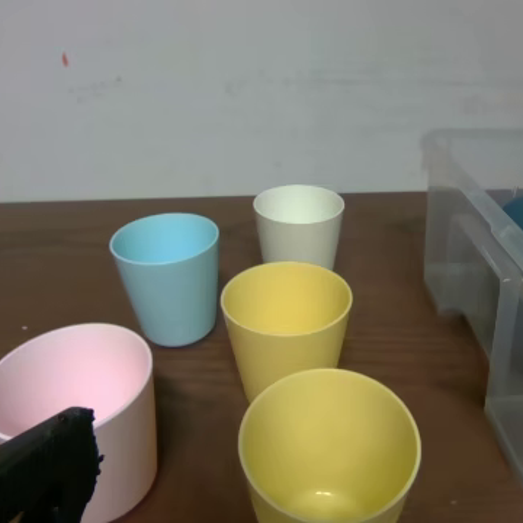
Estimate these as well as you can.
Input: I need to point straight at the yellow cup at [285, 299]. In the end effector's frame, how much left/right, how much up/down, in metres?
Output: 0.018 left / 0.090 down
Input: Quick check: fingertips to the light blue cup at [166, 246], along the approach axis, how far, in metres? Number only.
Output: 0.262
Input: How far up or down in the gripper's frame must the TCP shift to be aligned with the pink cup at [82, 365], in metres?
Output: 0.093 down
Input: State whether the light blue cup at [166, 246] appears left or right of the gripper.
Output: left
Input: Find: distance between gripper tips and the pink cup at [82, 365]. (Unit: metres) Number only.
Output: 0.208
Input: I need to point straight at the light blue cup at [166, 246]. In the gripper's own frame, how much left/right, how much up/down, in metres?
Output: 0.113 left / 0.077 down
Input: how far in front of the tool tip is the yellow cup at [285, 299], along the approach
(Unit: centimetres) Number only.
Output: 20.4
